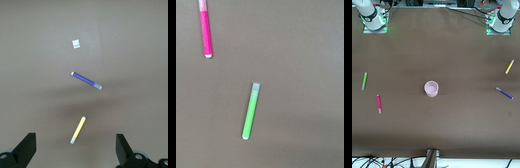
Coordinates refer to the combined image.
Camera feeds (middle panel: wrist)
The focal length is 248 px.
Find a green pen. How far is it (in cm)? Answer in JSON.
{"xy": [251, 111], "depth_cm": 55.9}
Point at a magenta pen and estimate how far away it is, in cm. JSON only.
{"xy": [205, 27], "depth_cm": 53.0}
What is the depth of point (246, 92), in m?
0.56
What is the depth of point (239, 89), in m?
0.56
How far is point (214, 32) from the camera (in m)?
0.54
